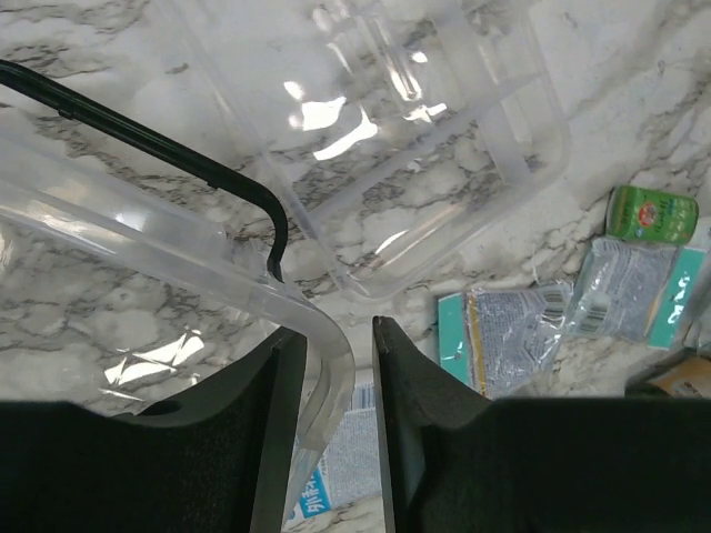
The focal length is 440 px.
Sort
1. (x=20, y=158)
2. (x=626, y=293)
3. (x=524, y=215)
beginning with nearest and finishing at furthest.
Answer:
(x=20, y=158) → (x=524, y=215) → (x=626, y=293)

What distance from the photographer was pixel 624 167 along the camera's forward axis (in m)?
0.29

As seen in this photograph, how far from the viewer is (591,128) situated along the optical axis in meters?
0.28

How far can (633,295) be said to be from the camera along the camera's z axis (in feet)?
0.99

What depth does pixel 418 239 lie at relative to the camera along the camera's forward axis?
10.12 inches

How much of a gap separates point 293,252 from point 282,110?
0.239ft

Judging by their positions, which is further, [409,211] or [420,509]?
[409,211]

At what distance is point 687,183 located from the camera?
31.1 centimetres

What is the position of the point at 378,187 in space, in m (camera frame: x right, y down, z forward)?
(0.010, -0.047, 0.242)

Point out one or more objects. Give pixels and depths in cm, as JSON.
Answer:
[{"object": "black handle", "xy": [168, 146], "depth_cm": 19.8}, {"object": "silvery sachet", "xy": [639, 291], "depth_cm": 30.1}, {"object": "green sachet", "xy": [654, 214], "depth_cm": 27.9}]

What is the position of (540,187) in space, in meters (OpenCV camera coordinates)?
(0.114, -0.054, 0.274)

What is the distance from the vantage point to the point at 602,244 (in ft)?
0.95

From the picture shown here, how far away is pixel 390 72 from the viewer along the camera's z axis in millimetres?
229

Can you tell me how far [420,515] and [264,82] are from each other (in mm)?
204

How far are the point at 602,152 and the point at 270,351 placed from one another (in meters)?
0.27

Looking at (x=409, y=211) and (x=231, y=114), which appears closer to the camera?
(x=231, y=114)

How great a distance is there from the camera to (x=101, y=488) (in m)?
0.04

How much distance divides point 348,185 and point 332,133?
2.8cm
